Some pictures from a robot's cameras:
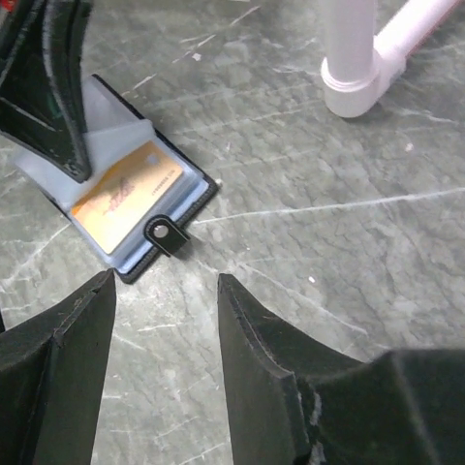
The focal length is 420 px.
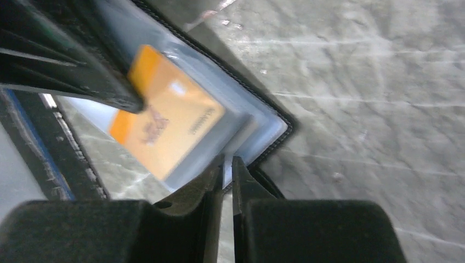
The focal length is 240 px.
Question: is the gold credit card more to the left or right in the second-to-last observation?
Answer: Left

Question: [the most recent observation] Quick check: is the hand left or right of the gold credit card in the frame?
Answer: Right

